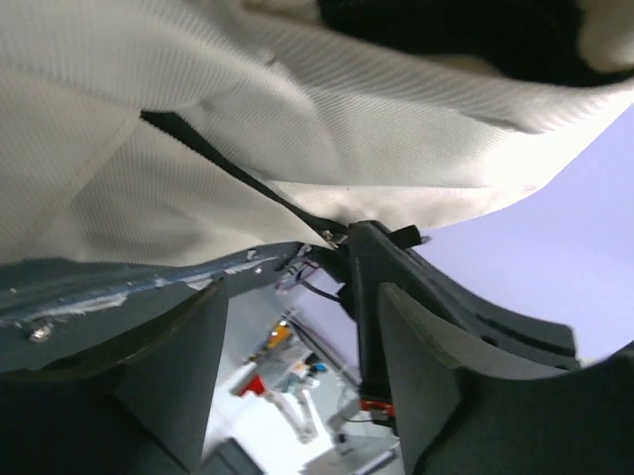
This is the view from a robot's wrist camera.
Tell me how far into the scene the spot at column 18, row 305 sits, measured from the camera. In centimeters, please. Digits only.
16.7

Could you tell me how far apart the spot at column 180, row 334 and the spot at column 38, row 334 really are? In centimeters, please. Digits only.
14.4

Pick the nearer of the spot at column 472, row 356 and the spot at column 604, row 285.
spot at column 472, row 356

